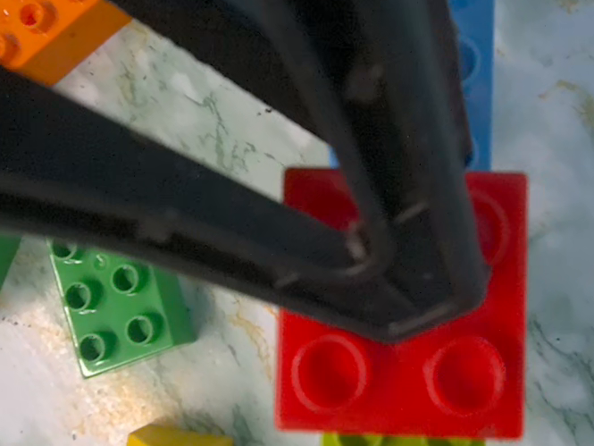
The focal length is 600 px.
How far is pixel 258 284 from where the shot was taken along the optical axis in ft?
0.210

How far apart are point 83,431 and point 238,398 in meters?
0.056

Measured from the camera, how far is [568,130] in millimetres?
201

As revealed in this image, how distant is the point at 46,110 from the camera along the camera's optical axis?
57 mm

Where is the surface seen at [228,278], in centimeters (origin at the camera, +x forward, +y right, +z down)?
(6.3, -0.6, 0.5)

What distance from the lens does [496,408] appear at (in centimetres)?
7.2

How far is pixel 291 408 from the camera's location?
0.249ft

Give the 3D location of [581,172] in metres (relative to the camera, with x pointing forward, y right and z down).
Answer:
(0.199, 0.101, -0.017)

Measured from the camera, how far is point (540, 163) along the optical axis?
20.2 cm

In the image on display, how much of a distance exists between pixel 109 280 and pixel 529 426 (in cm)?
14.5

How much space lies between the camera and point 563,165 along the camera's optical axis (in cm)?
20.0

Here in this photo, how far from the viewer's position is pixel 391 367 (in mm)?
73

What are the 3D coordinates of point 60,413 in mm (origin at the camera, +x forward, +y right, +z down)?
(221, -81, 63)

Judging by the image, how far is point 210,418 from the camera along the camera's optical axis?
0.212 meters
